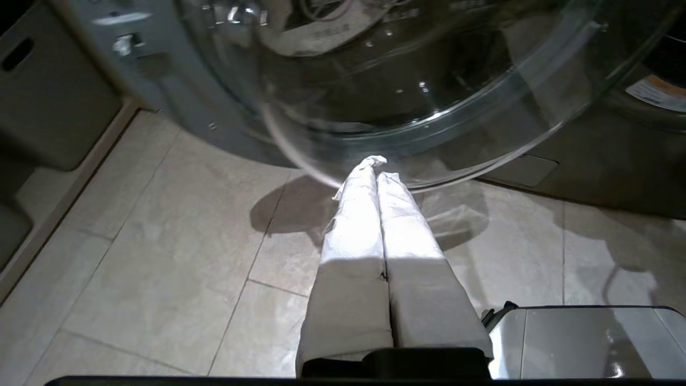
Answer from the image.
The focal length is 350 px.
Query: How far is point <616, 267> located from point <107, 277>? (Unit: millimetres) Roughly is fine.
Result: 1181
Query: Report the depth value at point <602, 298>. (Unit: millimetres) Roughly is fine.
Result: 737
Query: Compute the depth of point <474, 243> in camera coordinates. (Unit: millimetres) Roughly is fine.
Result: 801
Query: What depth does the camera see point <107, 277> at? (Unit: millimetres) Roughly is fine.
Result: 823
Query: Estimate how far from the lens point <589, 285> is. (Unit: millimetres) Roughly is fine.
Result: 748
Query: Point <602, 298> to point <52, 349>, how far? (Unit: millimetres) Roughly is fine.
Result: 1200
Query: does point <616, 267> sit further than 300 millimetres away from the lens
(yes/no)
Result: Yes
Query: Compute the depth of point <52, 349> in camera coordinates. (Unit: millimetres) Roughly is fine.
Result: 743
